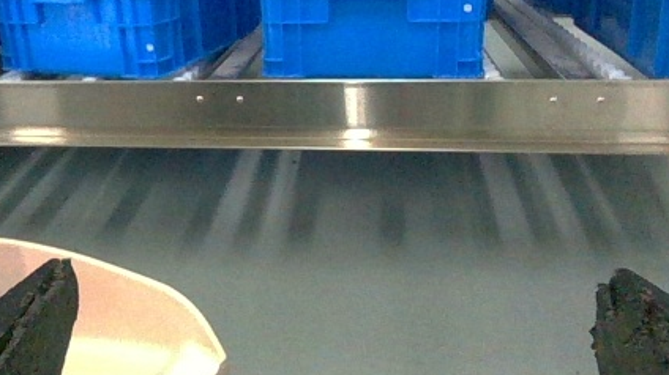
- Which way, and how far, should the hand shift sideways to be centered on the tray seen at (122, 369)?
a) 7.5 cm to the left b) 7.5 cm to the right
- a
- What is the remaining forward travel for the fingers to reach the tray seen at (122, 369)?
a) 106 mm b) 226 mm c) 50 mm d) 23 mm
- a
